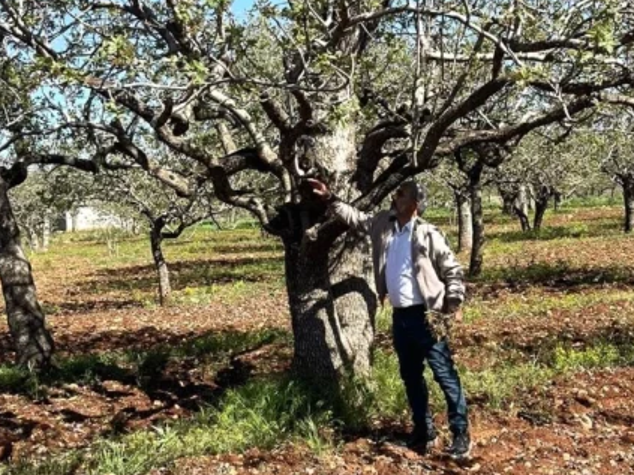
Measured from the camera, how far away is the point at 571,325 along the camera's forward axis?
10147 mm

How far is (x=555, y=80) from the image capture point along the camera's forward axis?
5.28 m

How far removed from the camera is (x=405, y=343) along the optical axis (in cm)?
548

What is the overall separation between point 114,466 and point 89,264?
104 feet

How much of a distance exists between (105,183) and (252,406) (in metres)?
10.9

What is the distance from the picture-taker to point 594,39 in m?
4.57

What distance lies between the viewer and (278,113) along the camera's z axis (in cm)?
598

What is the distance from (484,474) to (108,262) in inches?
1302

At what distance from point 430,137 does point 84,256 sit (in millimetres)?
39144

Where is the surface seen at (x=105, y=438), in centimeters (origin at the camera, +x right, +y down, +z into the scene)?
(-183, 174, 644)

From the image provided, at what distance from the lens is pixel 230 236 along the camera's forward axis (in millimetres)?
53448

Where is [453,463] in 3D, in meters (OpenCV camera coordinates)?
(0.99, 1.64, 5.31)

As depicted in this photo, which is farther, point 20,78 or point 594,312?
point 594,312

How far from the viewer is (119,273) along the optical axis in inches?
1155

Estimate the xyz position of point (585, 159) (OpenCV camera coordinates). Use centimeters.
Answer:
(1006, -292, 2674)

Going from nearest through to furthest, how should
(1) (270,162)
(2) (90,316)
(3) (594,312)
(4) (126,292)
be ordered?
(1) (270,162) → (3) (594,312) → (2) (90,316) → (4) (126,292)

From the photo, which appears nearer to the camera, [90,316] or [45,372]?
[45,372]

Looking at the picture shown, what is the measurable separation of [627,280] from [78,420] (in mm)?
11941

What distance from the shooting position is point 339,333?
682cm

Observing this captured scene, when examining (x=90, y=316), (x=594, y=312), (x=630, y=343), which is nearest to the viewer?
(x=630, y=343)

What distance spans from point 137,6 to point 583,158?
2382cm

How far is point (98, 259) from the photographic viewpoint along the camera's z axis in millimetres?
38707

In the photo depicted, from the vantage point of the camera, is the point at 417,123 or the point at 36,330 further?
the point at 36,330
